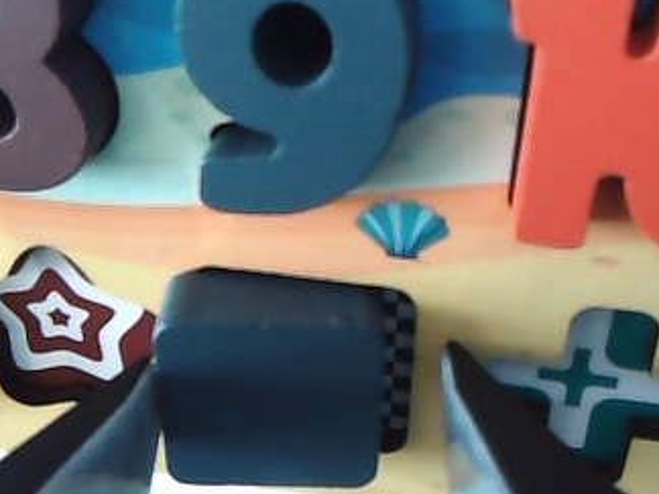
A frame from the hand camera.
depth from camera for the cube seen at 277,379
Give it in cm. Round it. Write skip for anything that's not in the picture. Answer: 12 cm.
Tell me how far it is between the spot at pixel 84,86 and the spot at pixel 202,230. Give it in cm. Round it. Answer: It comes to 3 cm.
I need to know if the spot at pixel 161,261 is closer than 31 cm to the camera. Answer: Yes
